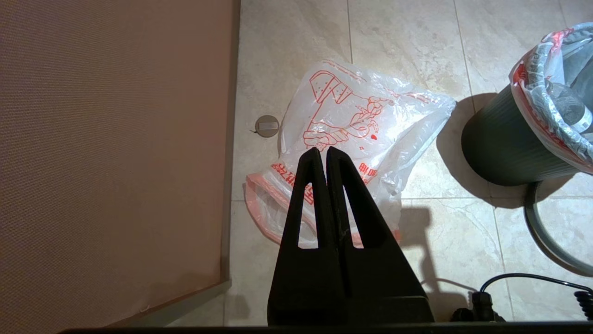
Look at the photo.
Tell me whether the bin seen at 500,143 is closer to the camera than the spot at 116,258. no
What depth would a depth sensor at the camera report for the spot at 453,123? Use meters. 0.754
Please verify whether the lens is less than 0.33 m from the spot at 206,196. no
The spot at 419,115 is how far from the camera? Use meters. 0.728
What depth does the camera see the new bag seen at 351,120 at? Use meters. 0.671
